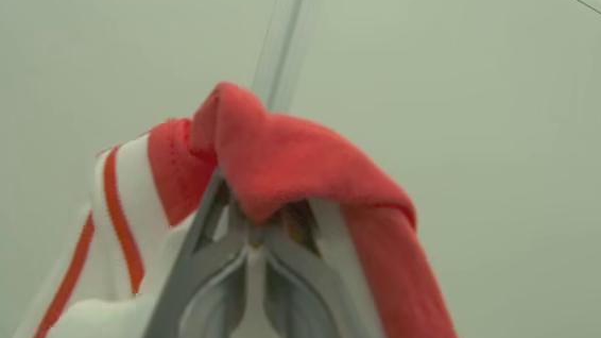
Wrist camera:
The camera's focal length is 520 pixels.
1. Q: distance between the point at (288, 61) and the point at (462, 29) (centimetres)? Round it. Just the number.
34
2. At what distance from the camera does the point at (462, 29) appear (centimetres)? Round it. Just the number.
93
3. The point at (579, 188) or the point at (140, 106): which one is farther away from the camera?
point at (579, 188)
4. Is it the point at (416, 9) or the point at (53, 82) that's closer to the camera?
point at (53, 82)
5. What distance separates the point at (288, 61) from the camera (centimetres)? Round it. Just the number.
78
6. What's the camera depth reading for the point at (149, 10) (centimetres)? Round it. Just the number.
67
